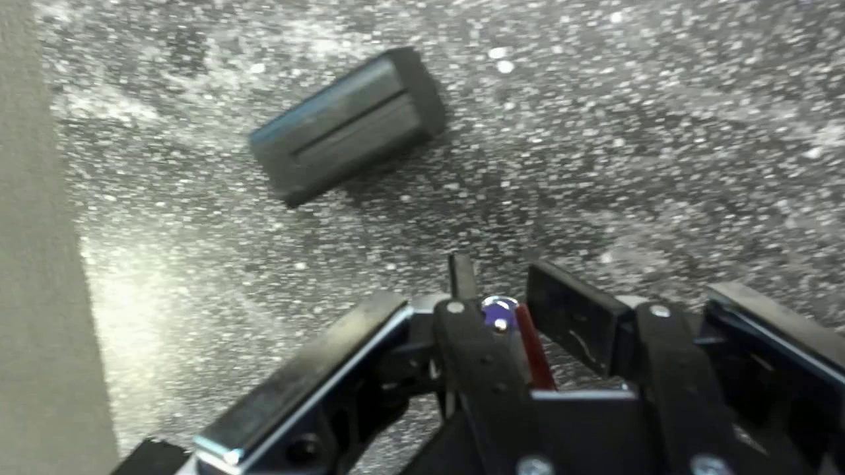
Question: Camera distance of the small black box? [m]
Answer: 0.215 meters

Question: gripper aperture needed for the small black box? [m]
Answer: 0.040 meters

Question: What is the longest measurement of the small black box? [m]
Answer: 0.093 meters

